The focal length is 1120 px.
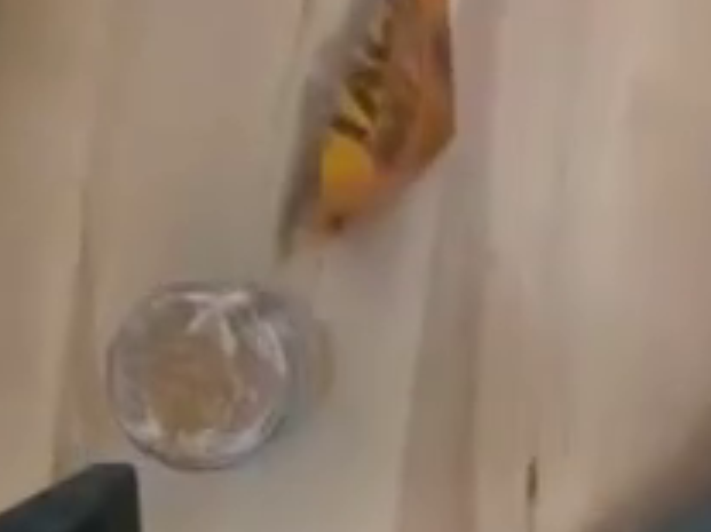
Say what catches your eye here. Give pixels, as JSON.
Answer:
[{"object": "small glass jar", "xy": [204, 379]}]

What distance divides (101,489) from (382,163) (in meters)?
0.145

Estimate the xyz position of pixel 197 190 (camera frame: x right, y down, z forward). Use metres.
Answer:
(-0.039, -0.018, 0.279)

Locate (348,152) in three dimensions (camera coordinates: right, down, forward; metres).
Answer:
(-0.001, -0.020, 0.205)

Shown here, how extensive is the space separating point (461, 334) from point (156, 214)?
81 millimetres

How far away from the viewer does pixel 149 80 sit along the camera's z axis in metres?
0.281

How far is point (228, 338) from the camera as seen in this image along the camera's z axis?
22.0cm

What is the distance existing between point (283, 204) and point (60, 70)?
0.219ft

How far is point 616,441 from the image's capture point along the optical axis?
0.866 ft

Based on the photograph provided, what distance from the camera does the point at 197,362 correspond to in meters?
0.217

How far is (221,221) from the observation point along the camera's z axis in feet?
0.910

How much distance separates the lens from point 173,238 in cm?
27.8

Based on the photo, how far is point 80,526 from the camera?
89 millimetres

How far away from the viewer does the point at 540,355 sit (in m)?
0.267

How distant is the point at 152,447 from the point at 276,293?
0.214 ft
